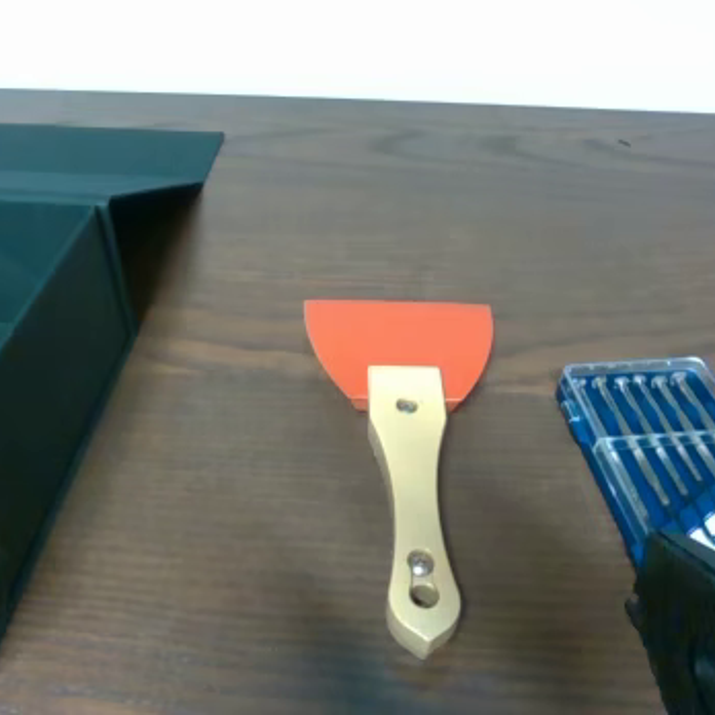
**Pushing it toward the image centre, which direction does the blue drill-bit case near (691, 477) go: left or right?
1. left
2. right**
1.

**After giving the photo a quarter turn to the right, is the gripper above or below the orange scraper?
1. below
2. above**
2.

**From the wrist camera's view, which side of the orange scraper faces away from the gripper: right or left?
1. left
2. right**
2.

